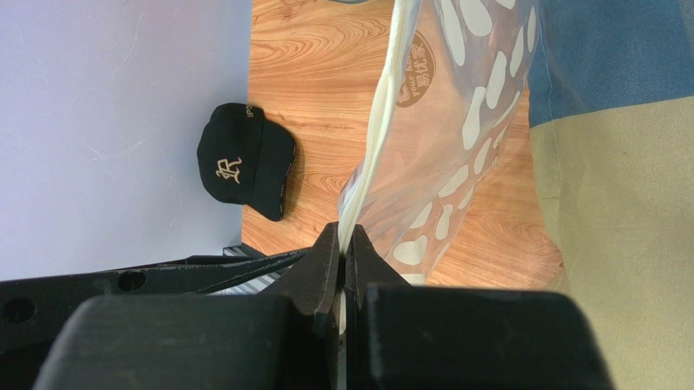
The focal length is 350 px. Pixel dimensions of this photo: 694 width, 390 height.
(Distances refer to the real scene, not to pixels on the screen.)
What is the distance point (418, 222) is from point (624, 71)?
0.14 m

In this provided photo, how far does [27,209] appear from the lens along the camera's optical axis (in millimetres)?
516

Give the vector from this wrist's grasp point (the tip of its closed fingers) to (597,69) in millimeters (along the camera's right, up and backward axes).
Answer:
(149, 90, -51)

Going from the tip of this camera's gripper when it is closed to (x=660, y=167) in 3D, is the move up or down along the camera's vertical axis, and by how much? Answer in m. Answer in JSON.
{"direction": "up", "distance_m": 0.030}

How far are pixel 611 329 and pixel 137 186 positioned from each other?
0.67 m

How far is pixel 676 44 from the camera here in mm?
163

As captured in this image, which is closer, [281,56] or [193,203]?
[281,56]

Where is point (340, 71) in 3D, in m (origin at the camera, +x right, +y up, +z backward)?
(-0.003, 0.176, -0.501)

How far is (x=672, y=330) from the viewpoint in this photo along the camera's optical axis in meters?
0.18

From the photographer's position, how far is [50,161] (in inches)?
20.45

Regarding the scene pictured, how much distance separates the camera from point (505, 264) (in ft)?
1.19

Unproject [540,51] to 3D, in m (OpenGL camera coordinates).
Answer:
(0.159, 0.115, -0.278)

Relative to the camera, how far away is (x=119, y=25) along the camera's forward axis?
0.53m

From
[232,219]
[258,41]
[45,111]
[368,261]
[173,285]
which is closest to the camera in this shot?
[368,261]

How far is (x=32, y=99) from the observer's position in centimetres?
48.9

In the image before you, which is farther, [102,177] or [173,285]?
[102,177]

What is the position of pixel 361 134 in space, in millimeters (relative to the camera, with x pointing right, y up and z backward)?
(27, 82, -482)

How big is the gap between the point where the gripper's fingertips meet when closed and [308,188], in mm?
421

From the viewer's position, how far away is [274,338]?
3.5cm

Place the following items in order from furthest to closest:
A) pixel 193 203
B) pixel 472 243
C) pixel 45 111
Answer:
pixel 193 203 → pixel 45 111 → pixel 472 243

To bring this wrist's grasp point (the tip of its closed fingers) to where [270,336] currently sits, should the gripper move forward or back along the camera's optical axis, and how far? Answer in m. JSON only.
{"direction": "back", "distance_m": 0.115}

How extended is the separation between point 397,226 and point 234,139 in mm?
475

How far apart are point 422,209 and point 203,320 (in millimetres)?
184

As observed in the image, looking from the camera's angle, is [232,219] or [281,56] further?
[232,219]

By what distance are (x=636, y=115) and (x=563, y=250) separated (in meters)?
0.11

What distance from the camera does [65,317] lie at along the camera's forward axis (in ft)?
0.38

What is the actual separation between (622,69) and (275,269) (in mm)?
211
